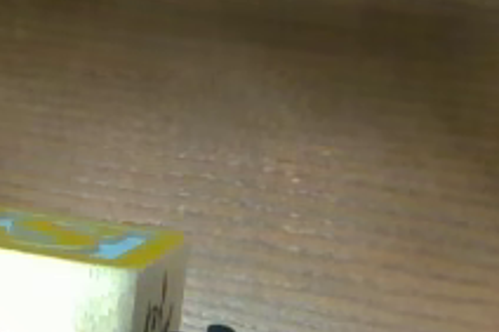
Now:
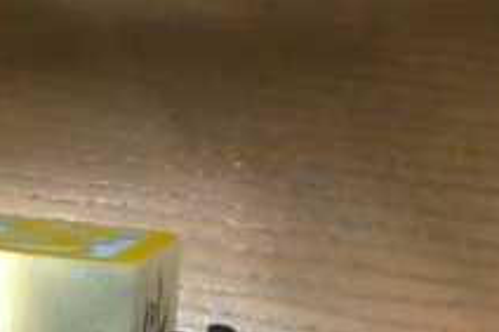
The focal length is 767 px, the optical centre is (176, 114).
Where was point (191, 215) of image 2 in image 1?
[255, 222]
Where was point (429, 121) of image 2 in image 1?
[454, 147]
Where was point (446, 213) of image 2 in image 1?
[468, 224]
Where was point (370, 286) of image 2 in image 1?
[404, 284]
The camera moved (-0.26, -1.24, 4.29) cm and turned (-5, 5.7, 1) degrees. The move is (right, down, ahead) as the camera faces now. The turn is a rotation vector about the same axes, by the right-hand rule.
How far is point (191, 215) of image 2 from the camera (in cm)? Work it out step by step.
In image 1: (255, 222)
Lens distortion: small
Without the rotation = (255, 222) rotated by (5, -5.7, -1) degrees = (179, 153)
Shift in y = 153 − 215 = -62 px
Pixels from centre = 153 − 114 = 39 px
Depth = (focal length × move down − pixels from centre × move ahead) ÷ shift = (767 × (-1.24) − 39 × 4.29) ÷ (-62) = (-951.08 − 167.31) ÷ (-62) = -1118.39 ÷ (-62) = 18.0 cm
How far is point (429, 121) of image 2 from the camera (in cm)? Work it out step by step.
In image 1: (454, 147)
Lens distortion: small
Without the rotation = (454, 147) rotated by (5, -5.7, -1) degrees = (370, 76)
Shift in x = 370 − 429 = -59 px
Pixels from centre = 370 − 176 = 194 px
Depth = (focal length × move right − pixels from centre × move ahead) ÷ shift = (767 × (-0.26) − 194 × 4.29) ÷ (-59) = (-199.42 − 832.26) ÷ (-59) = -1031.68 ÷ (-59) = 17.5 cm
